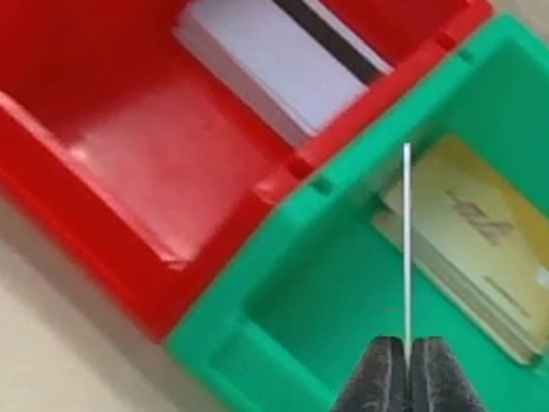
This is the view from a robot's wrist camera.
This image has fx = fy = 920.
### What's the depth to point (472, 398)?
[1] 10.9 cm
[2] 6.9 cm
1

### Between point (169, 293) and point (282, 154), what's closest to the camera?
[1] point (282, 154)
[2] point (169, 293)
2

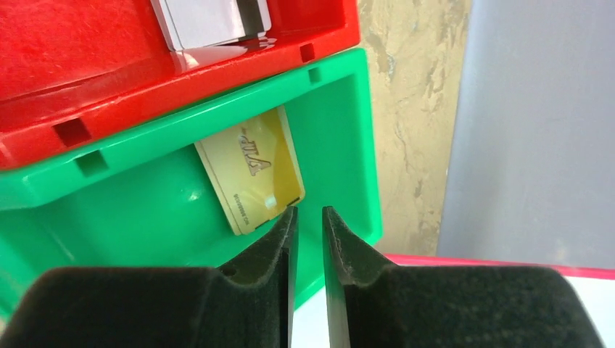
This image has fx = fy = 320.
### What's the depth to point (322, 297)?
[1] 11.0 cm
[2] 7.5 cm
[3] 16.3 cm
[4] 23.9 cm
4

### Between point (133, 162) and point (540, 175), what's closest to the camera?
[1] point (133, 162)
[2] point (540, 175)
1

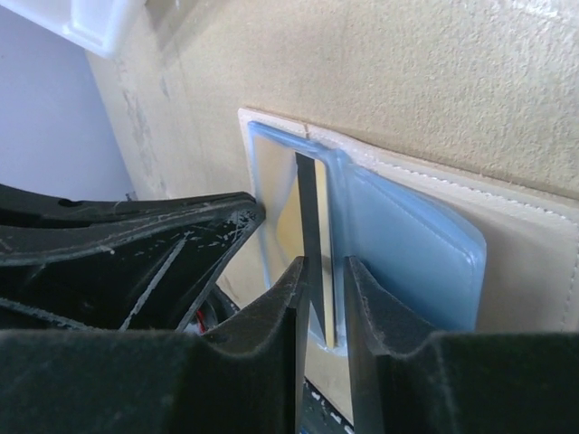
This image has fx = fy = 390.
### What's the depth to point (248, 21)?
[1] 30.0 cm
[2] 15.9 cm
2

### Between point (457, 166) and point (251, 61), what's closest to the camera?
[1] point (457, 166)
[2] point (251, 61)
1

